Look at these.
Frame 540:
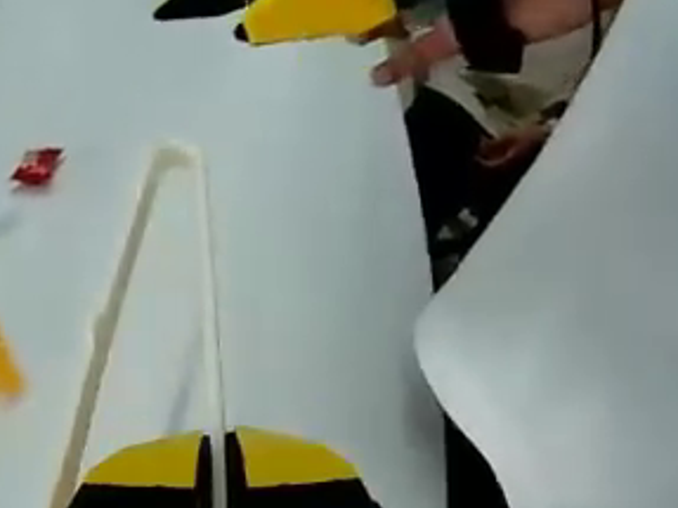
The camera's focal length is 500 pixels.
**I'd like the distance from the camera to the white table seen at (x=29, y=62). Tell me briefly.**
Looks like 0.404 m.

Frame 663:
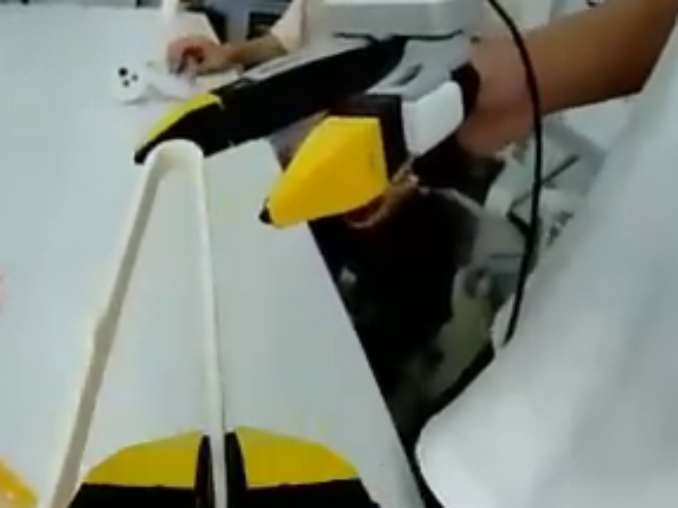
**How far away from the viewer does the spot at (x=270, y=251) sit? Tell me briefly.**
About 0.420 m from the camera.

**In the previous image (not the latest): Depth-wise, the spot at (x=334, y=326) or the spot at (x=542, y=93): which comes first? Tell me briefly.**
The spot at (x=334, y=326), it seems.

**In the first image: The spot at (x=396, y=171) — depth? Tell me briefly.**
It's about 0.381 m away.

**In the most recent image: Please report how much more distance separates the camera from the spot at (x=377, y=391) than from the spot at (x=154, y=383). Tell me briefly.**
The spot at (x=377, y=391) sits 0.045 m further back.

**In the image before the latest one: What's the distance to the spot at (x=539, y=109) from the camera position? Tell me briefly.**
I'd estimate 0.894 m.

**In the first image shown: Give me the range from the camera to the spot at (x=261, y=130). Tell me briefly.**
Maybe 0.385 m.

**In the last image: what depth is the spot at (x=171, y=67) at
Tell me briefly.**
Approximately 0.820 m.

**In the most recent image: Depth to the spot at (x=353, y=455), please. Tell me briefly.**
Around 0.269 m.

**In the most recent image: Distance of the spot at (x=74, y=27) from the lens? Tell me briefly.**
1.088 m from the camera.

